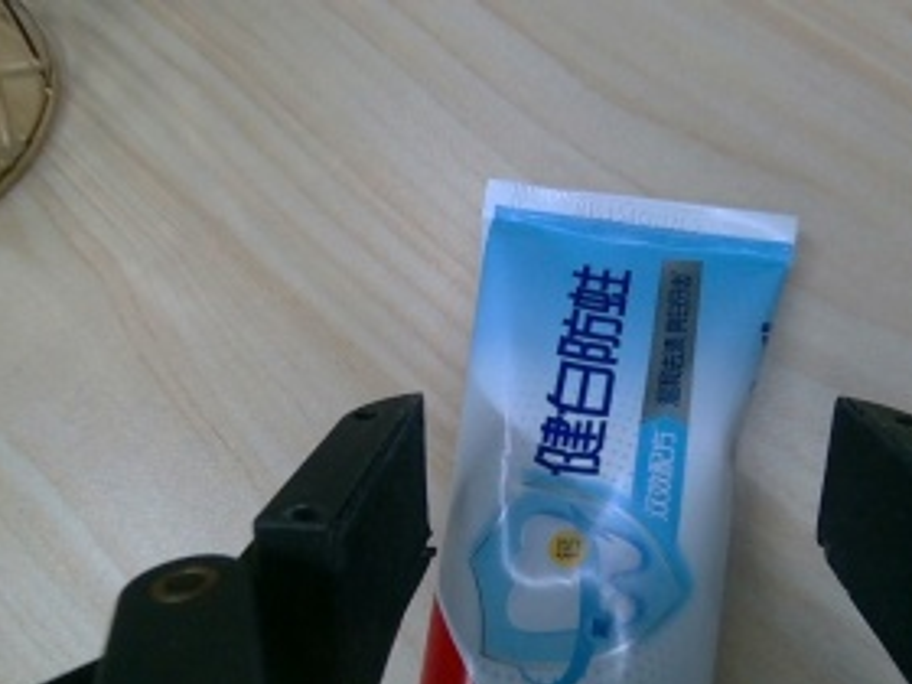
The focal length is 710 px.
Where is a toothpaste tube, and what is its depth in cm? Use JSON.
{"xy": [630, 285], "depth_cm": 12.7}
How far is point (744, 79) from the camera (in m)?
0.15
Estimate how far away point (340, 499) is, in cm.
7.1
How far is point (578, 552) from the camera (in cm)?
10.4
